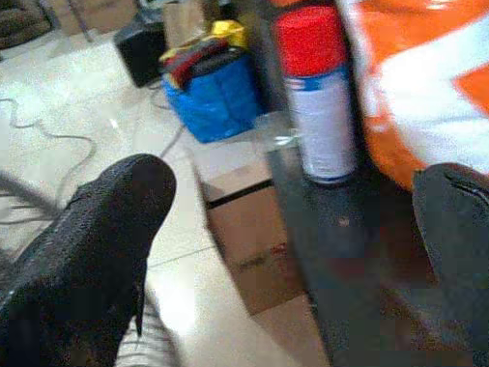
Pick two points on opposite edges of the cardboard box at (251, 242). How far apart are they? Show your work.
Physical size ≈ 35.2 cm
Opposite edges: (231, 172), (270, 308)
Apparent size = √((270 − 231)² + (308 − 172)²) = 141 px
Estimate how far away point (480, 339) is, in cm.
7.1
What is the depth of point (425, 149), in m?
0.31
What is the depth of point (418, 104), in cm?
29.6
